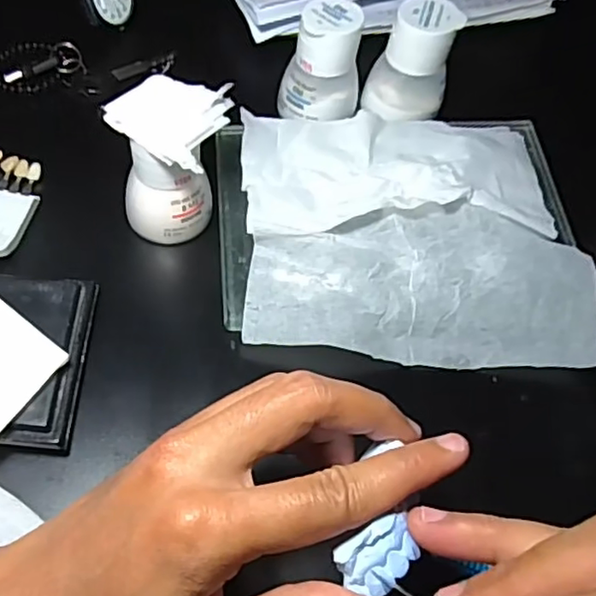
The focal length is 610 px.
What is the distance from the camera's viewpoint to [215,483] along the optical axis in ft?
0.612

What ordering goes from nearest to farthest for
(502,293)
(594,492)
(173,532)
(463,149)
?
(173,532) < (594,492) < (502,293) < (463,149)

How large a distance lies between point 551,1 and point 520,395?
30.6 cm

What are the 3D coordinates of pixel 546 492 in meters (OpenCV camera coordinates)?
(0.117, 0.094, 0.304)

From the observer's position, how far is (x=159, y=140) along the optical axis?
12.26 inches

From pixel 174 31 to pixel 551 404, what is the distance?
35.5 cm

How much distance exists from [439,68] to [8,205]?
0.897 ft

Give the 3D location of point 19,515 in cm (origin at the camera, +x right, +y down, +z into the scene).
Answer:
(-12.6, 9.7, 25.1)

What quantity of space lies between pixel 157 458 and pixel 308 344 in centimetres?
14.4

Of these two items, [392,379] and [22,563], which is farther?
[392,379]

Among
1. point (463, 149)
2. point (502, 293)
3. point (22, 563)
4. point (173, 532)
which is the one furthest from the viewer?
point (463, 149)

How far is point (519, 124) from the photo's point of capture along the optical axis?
441 mm

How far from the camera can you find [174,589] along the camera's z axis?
0.168 m

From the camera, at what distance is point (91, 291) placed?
0.321 metres

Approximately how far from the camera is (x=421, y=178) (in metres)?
0.381

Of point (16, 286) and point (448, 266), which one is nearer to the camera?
point (16, 286)

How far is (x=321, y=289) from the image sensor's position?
13.60 inches

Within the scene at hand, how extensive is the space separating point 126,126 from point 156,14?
0.635 feet

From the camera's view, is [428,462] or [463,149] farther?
[463,149]

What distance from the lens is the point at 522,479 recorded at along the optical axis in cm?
30.8

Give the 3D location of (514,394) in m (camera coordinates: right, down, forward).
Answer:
(0.108, 0.052, 0.334)

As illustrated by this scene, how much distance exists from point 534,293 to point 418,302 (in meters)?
0.059

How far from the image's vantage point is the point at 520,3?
50.2cm
